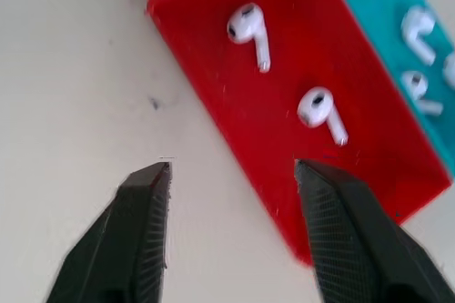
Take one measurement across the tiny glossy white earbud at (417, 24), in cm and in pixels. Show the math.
Actual span ~ 3.2 cm
Edge pixels: (417, 5), (418, 57)
Span in the image = sqrt((418 - 417)**2 + (57 - 5)**2) = 52 px
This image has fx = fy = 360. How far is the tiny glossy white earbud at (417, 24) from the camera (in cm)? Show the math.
Distance = focal length * actual span / span in the image = 360 * 3.2 / 52 = 22.2 cm
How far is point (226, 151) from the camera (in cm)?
20.4
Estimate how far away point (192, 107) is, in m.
0.204
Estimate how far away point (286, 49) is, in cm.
20.8
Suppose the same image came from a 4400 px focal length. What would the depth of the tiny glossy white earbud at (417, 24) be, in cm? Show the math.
Distance = focal length * actual span / span in the image = 4400 * 3.2 / 52 = 270.8 cm
